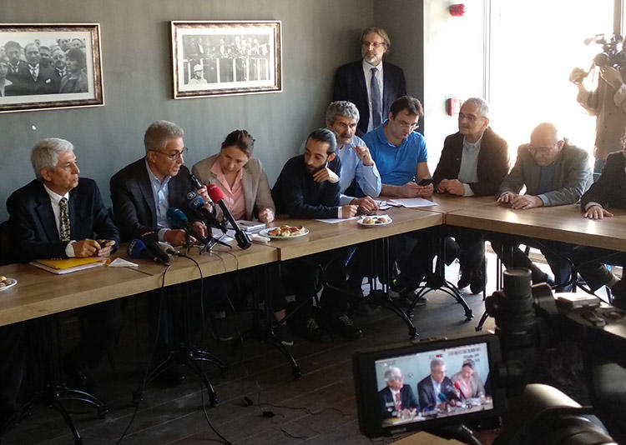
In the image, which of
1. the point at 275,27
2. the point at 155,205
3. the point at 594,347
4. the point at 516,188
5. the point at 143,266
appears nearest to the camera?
the point at 594,347

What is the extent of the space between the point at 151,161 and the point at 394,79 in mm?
2632

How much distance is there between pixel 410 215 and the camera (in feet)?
13.8

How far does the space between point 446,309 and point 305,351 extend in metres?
1.11

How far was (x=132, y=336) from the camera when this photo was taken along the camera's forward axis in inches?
175

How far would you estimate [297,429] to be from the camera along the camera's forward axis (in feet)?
10.6

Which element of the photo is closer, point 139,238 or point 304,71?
point 139,238

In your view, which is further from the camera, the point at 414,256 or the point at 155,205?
the point at 414,256

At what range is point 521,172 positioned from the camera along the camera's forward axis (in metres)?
4.52

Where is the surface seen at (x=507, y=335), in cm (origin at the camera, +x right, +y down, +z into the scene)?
(30, 17, 116)

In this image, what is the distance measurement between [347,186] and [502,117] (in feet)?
6.67

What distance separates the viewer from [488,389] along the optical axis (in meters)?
1.20

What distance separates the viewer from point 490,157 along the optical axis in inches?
185

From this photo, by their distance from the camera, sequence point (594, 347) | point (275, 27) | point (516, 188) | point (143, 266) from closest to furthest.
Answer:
point (594, 347), point (143, 266), point (516, 188), point (275, 27)

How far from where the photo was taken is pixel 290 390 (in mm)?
3633

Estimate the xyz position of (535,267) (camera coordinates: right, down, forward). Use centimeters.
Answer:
(135, 27, 462)

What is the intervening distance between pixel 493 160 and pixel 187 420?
97.5 inches

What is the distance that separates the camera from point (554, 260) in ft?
14.4

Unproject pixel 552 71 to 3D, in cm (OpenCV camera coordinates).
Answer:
(182, -115, 577)

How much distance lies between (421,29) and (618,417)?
199 inches

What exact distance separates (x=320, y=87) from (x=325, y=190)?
174 centimetres

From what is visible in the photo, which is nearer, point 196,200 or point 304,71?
point 196,200

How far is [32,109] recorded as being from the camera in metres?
4.38
